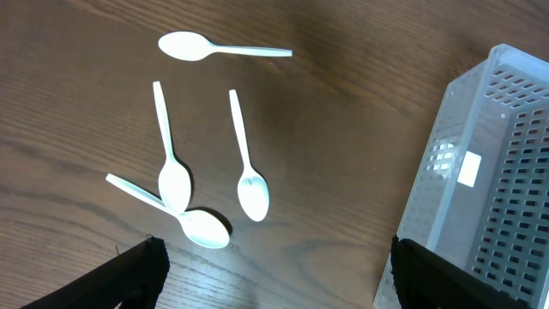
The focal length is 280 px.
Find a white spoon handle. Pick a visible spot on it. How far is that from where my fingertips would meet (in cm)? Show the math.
Where the fingertips would meet: pixel (274, 253), depth ≈ 9.5 cm
White spoon handle: pixel (157, 89), depth ≈ 35.3 cm
Ahead = object depth − fingertip depth = 35.3 − 9.5 = 25.8 cm
Right of the fingertips ≈ -15.2 cm
Down from the fingertips ≈ -11.6 cm
Straight-line distance = √(ahead² + right² + down²) = √(25.8² + (-15.2)² + (-11.6)²) = 32.1 cm
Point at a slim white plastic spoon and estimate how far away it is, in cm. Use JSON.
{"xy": [204, 230], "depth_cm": 33.7}
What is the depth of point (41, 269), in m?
0.322
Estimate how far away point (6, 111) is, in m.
0.335
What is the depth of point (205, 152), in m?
0.351
